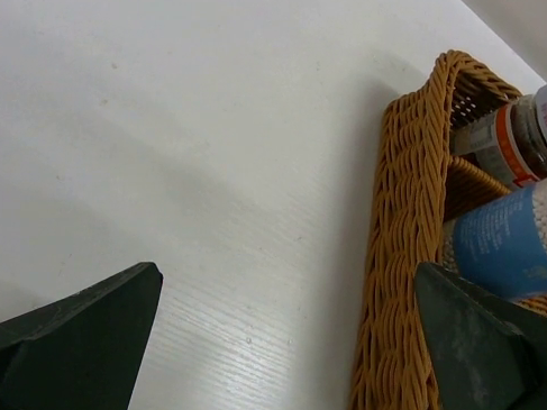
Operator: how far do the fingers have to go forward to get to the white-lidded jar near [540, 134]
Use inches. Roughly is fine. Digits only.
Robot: 5
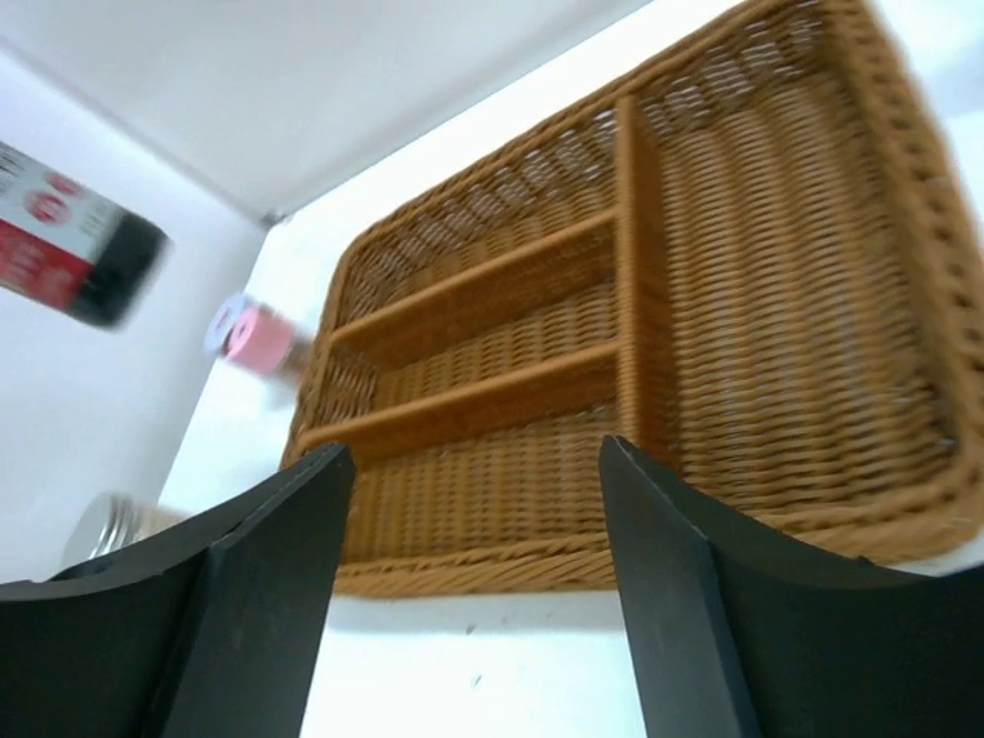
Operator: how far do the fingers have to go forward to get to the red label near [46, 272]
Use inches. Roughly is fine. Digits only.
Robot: 7
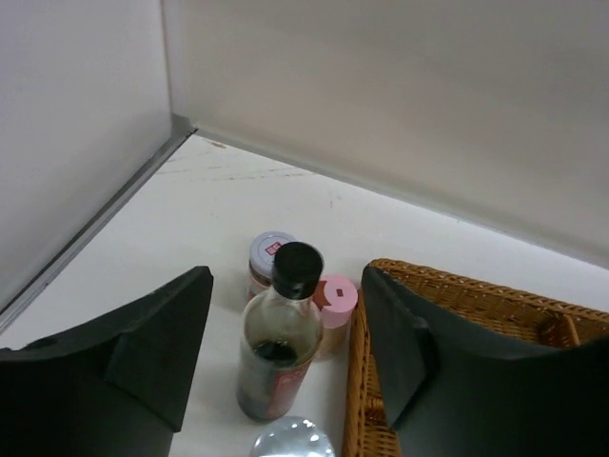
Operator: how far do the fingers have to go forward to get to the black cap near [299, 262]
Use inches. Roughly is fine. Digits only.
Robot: 2
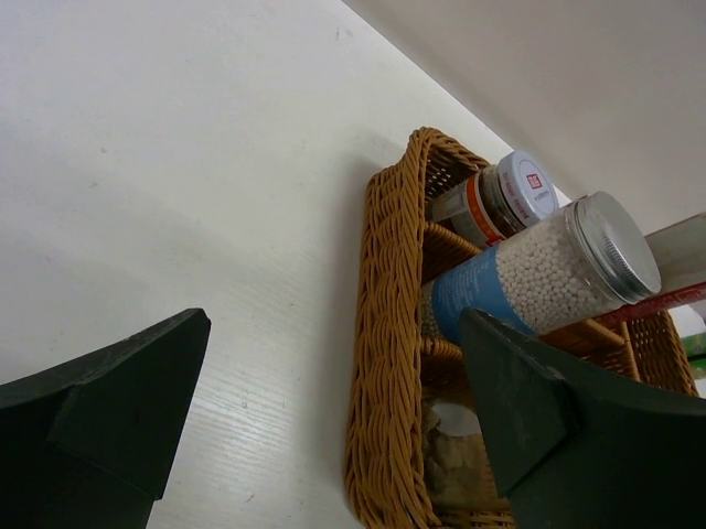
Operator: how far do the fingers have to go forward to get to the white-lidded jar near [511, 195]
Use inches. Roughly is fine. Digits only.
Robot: 6
